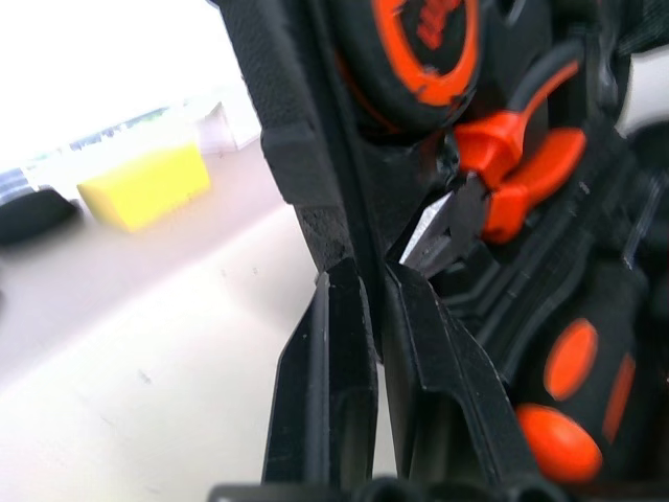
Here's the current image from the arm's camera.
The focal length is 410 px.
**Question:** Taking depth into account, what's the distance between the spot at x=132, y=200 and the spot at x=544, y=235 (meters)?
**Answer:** 0.34 meters

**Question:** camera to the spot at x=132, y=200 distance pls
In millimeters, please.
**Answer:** 361 millimeters

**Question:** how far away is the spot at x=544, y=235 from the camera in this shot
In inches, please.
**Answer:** 5 inches

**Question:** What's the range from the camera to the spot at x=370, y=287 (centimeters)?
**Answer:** 9 centimeters

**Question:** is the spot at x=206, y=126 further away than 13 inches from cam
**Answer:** yes

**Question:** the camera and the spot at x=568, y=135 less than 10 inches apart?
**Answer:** yes

